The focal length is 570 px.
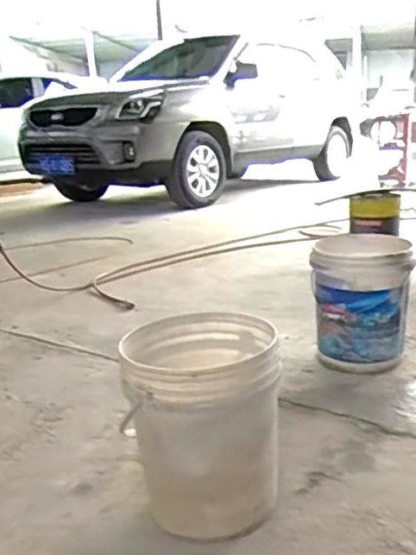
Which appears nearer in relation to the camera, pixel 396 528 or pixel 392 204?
pixel 396 528

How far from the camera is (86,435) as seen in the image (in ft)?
4.767

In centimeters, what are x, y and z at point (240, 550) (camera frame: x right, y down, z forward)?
(5.9, 49.5, 99.4)

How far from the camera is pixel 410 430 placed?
1.338 metres

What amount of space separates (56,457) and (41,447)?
2.35 inches

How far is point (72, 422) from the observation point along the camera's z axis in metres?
1.586

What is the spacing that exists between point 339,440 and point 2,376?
3.575ft

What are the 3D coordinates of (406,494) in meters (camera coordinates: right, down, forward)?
(0.407, 0.444, 1.101)

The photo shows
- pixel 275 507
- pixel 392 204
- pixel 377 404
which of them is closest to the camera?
pixel 275 507

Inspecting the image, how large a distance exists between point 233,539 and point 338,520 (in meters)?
0.209

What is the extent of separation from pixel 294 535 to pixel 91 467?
1.717 ft

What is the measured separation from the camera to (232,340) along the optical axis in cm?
117.9

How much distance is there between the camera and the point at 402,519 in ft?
3.425

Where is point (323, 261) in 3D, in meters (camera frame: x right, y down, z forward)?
(0.334, -0.044, 1.618)

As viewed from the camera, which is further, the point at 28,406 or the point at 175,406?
the point at 28,406

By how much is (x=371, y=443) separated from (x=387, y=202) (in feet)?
5.663

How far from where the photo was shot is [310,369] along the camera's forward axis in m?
1.709

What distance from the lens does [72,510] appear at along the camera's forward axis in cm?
116.6

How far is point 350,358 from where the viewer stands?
1.637 m

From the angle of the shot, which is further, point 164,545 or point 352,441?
point 352,441

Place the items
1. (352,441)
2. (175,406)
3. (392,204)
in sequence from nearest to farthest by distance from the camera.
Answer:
(175,406) < (352,441) < (392,204)

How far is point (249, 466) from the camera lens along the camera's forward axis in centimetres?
100.2

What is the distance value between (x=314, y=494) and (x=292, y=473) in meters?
0.083
